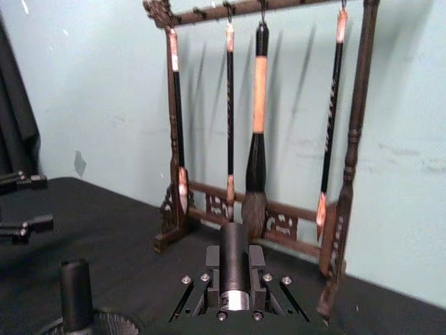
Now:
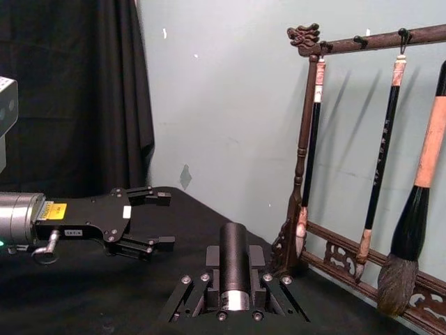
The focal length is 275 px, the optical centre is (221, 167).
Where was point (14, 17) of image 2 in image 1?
out of view
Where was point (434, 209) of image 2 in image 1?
[279, 151]
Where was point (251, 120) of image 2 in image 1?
[132, 96]
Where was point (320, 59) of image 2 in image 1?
[172, 31]
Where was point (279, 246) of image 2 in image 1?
[167, 207]
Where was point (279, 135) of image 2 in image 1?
[159, 107]
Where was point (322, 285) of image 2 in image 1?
[212, 234]
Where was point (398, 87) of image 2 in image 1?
[232, 52]
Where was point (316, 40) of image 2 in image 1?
[167, 13]
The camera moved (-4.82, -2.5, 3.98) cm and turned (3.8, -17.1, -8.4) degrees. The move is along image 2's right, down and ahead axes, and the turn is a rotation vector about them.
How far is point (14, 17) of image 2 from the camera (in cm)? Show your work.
In image 1: out of view, so can't triangulate
Estimated depth ≈ 73.8 cm
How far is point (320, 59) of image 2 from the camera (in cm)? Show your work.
In image 1: (172, 31)
Lens distortion: small
Without the rotation = (172, 31) rotated by (-3.8, 17.1, 8.4) degrees = (273, 53)
Disparity in x = 273 − 320 = -47 px
Pixels from centre = 273 − 221 = 52 px
Depth = (focal length × move right − pixels from centre × move ahead) ÷ disparity = (275 × (-4.82) − 52 × 3.98) ÷ (-47) = (-1325.5 − 206.96) ÷ (-47) = -1532.46 ÷ (-47) = 32.6 cm
